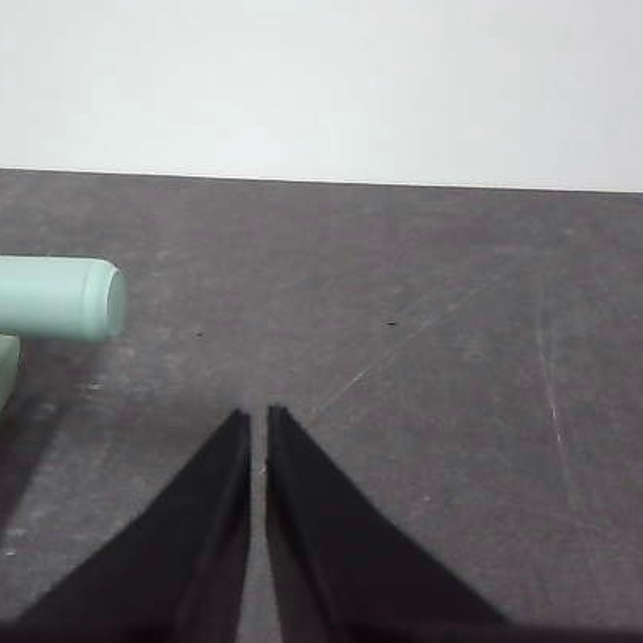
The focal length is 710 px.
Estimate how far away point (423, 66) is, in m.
0.682
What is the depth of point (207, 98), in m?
0.703
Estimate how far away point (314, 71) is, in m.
0.688
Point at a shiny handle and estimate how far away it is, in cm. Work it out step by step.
Location: (62, 297)
Opposite edges: (1, 332), (5, 258)
Apparent span = sqrt((5 - 1)^2 + (332 - 258)^2) = 74 px
Actual span ≈ 2.7 cm
Distance from the camera = focal length * actual span / apparent span = 710 * 2.7 / 74 = 25.9 cm
